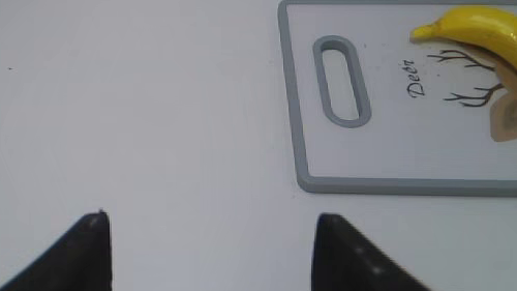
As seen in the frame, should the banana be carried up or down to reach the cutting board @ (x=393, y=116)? Down
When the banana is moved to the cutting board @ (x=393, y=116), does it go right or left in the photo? Left
